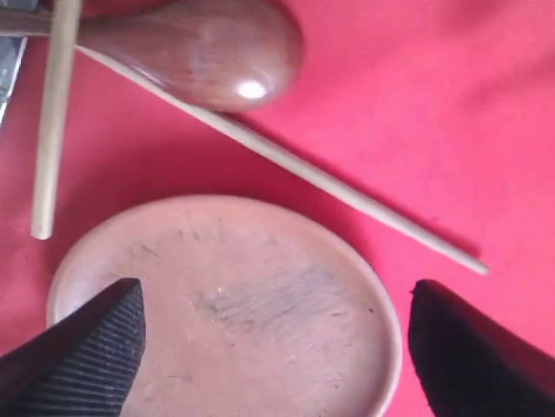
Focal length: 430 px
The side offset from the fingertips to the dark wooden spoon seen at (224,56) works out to 1.5 cm left.
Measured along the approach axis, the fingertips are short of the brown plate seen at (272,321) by 4.8 cm.
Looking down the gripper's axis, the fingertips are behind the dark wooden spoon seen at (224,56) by 3.5 cm.
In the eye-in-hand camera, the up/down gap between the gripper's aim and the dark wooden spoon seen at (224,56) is 6.5 cm up.
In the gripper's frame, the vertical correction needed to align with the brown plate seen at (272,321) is 4.2 cm down.
